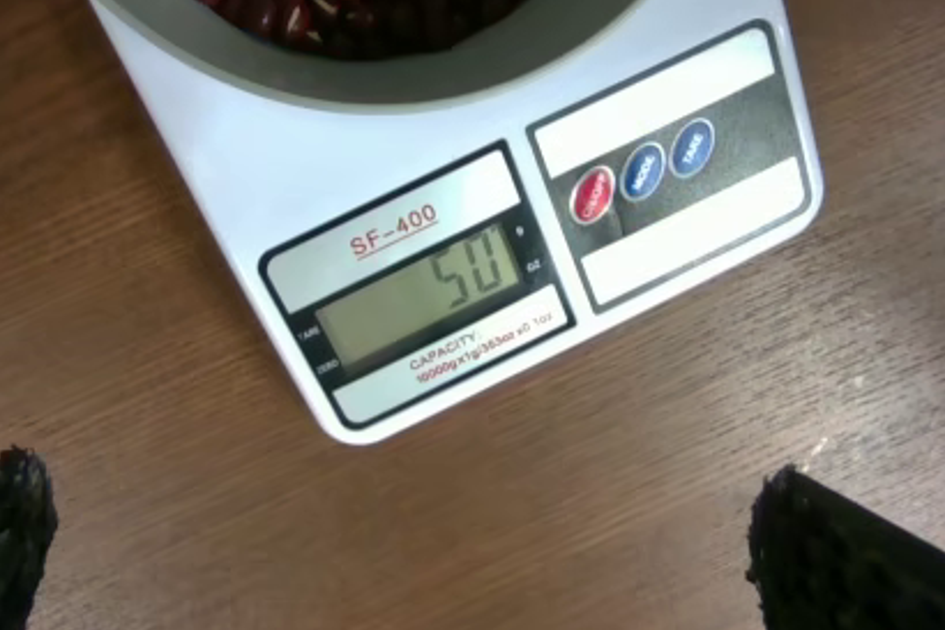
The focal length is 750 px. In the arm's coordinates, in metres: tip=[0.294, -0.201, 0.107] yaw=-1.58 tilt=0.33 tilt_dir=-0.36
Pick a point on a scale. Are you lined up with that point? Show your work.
Scale: pixel (448, 238)
Where the gripper would land: (367, 317)
Gap right in the picture ≈ 0.021 m
Gap up in the picture ≈ 0.020 m
Picture right, in the arm's axes = (cos(yaw), sin(yaw)) = (cos(-1.58), sin(-1.58)) = (-0.009, -1.000)
Picture up, in the arm's axes = (-sin(yaw), cos(yaw)) = (1.000, -0.009)
Move = gap right × picture right + gap up × picture up = 0.021 × (-0.009, -1.000) + 0.020 × (1.000, -0.009) = (0.020, -0.021) m
Target = tip + move = (0.294, -0.201) + (0.020, -0.021) = (0.314, -0.222) m
Length of the move = √(0.020² + (-0.021)²) = 0.029 m
Lined up (within 0.02 m)? 0.029 ≥ 0.02, so no
